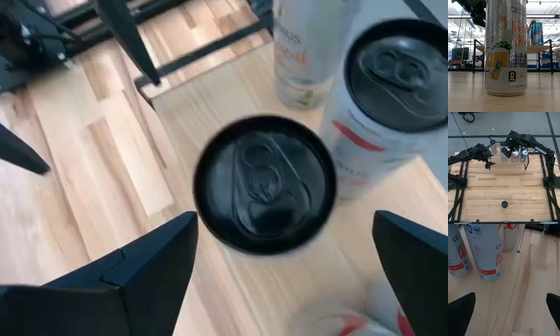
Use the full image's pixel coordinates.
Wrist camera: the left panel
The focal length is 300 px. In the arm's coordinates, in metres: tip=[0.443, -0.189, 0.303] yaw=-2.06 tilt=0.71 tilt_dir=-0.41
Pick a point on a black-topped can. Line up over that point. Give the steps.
Black-topped can: at (265, 182)
Spot straight below the gripper: (290, 222)
Offset right in the image ≈ -0.009 m
Offset up in the image ≈ 0.015 m
Image right, in the arm's axes = (cos(yaw), sin(yaw)) = (cos(-2.06), sin(-2.06)) = (-0.470, -0.883)
Image up, in the arm's axes = (-sin(yaw), cos(yaw)) = (0.883, -0.470)
Move = offset right × image right + offset up × image up = -0.009 × (-0.470, -0.883) + 0.015 × (0.883, -0.470) = (0.017, 0.001) m
Goal = tip + move = (0.443, -0.189) + (0.017, 0.001) = (0.460, -0.188) m
Distance to move = √(0.017² + 0.001²) = 0.017 m
Lined up before moving (within 0.02 m)? 0.017 < 0.02, so yes
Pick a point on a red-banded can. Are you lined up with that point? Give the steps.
Red-banded can: at (403, 84)
Spot straight below the gripper: (290, 222)
Offset right in the image ≈ 0.048 m
Offset up in the image ≈ 0.055 m
Image right, in the arm's axes = (cos(yaw), sin(yaw)) = (cos(-2.06), sin(-2.06)) = (-0.470, -0.883)
Image up, in the arm's axes = (-sin(yaw), cos(yaw)) = (0.883, -0.470)
Move = offset right × image right + offset up × image up = 0.048 × (-0.470, -0.883) + 0.055 × (0.883, -0.470) = (0.026, -0.068) m
Goal = tip + move = (0.443, -0.189) + (0.026, -0.068) = (0.469, -0.257) m
Distance to move = √(0.026² + (-0.068)²) = 0.073 m
Lined up (within 0.02 m)? 0.073 ≥ 0.02, so no
